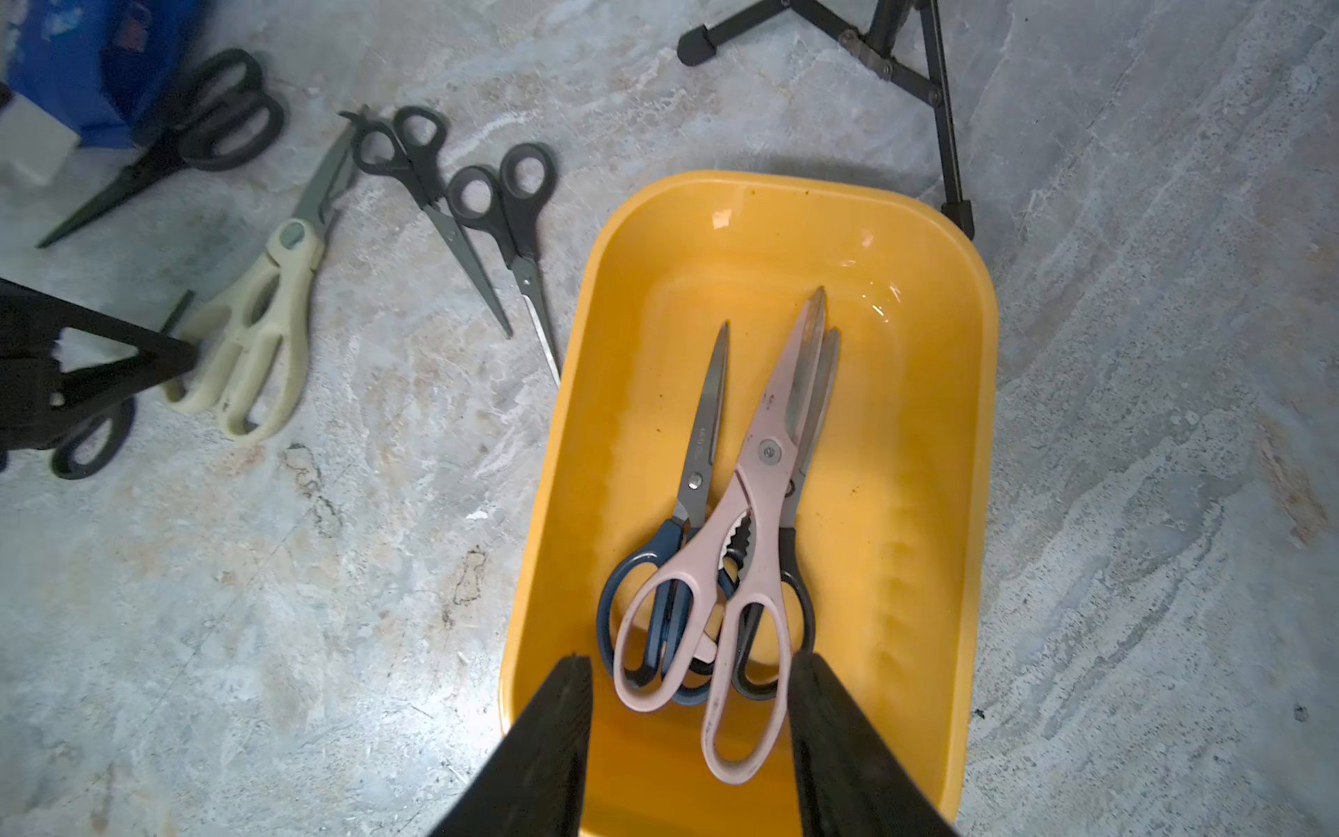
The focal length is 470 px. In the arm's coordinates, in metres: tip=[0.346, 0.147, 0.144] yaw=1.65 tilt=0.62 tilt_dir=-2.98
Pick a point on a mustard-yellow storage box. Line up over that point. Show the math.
Mustard-yellow storage box: pixel (724, 189)
Spot straight below the gripper: (697, 582)
Offset right in the picture ≈ 0.012 m
Offset up in the picture ≈ 0.155 m
Picture right, in the arm's axes = (cos(yaw), sin(yaw)) = (cos(1.65), sin(1.65)) = (-0.079, 0.997)
Picture up, in the arm's axes = (-sin(yaw), cos(yaw)) = (-0.997, -0.079)
Move = offset right × picture right + offset up × picture up = 0.012 × (-0.079, 0.997) + 0.155 × (-0.997, -0.079) = (-0.155, 0.000) m
Target = tip + move = (0.346, 0.147) + (-0.155, 0.000) = (0.191, 0.147) m
Distance to move = √((-0.155)² + 0.000²) = 0.155 m
Lined up to begin with (within 0.02 m)? 0.155 ≥ 0.02, so no
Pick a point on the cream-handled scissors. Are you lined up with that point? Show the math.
Cream-handled scissors: pixel (252, 325)
Spot straight below the gripper: (697, 582)
Offset right in the picture ≈ -0.256 m
Offset up in the picture ≈ 0.123 m
Picture right, in the arm's axes = (cos(yaw), sin(yaw)) = (cos(1.65), sin(1.65)) = (-0.079, 0.997)
Picture up, in the arm's axes = (-sin(yaw), cos(yaw)) = (-0.997, -0.079)
Move = offset right × picture right + offset up × picture up = -0.256 × (-0.079, 0.997) + 0.123 × (-0.997, -0.079) = (-0.102, -0.265) m
Target = tip + move = (0.346, 0.147) + (-0.102, -0.265) = (0.244, -0.118) m
Distance to move = √((-0.102)² + (-0.265)²) = 0.284 m
Lined up (within 0.02 m)? 0.284 ≥ 0.02, so no
